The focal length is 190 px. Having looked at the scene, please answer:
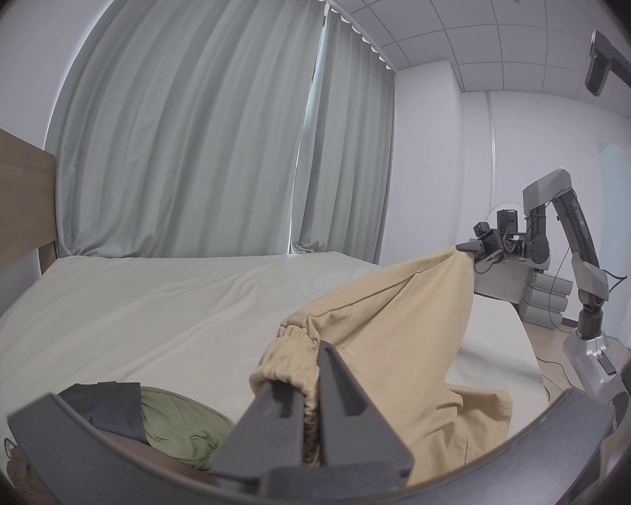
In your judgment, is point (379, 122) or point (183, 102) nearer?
point (183, 102)

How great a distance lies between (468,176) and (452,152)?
1.135 feet

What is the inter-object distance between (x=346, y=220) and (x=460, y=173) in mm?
1476

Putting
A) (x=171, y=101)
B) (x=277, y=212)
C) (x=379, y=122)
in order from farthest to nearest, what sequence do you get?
1. (x=379, y=122)
2. (x=277, y=212)
3. (x=171, y=101)

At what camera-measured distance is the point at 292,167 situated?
1.26 meters

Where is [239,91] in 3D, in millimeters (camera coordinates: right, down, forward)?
(-449, -963, 857)

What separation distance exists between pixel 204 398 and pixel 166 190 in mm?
981

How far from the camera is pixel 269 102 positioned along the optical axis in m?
1.01

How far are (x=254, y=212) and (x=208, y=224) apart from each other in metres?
0.30

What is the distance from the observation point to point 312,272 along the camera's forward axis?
102.5 centimetres

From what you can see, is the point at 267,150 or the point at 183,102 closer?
the point at 183,102

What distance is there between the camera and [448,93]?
5.079ft

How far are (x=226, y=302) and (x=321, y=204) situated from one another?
116.1 cm

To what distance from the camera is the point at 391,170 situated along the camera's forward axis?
212.5 cm

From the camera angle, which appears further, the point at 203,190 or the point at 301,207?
the point at 301,207

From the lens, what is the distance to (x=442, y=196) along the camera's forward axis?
1843 millimetres

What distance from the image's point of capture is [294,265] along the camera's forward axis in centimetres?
111.9

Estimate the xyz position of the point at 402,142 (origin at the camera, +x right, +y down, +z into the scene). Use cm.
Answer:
(107.6, -133.8, 200.1)

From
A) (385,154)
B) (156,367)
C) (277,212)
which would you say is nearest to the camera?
(156,367)

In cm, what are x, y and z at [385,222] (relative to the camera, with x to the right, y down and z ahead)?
(85.9, -35.9, 223.1)

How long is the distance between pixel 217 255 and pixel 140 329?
0.81m

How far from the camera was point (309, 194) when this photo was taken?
4.729 ft

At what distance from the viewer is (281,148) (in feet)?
3.83
